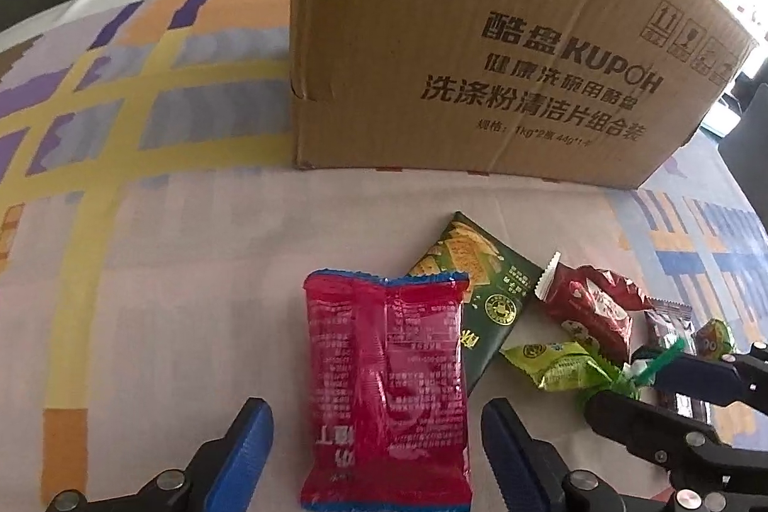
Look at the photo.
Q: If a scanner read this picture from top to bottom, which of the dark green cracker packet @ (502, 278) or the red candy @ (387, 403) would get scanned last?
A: the red candy
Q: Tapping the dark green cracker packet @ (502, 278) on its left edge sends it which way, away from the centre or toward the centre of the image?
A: away from the centre
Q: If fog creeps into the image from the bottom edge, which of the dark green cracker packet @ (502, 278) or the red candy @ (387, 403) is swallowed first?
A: the red candy
